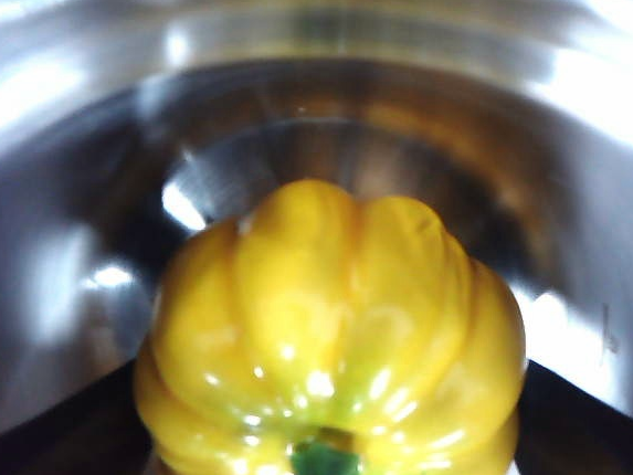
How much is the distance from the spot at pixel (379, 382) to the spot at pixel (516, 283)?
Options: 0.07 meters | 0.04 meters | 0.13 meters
0.07 meters
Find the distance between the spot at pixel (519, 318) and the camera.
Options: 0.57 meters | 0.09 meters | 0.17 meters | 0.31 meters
0.09 meters
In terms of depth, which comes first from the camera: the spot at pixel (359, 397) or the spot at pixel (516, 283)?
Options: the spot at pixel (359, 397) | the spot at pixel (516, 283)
the spot at pixel (359, 397)
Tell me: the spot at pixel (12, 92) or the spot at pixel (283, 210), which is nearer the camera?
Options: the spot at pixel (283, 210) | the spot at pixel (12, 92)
the spot at pixel (283, 210)
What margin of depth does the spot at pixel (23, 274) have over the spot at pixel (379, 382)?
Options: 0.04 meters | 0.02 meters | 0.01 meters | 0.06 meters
0.06 meters
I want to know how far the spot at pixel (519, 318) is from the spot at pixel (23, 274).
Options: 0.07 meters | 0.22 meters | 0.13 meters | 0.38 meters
0.13 meters
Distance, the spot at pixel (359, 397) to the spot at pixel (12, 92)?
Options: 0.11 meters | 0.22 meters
0.11 meters
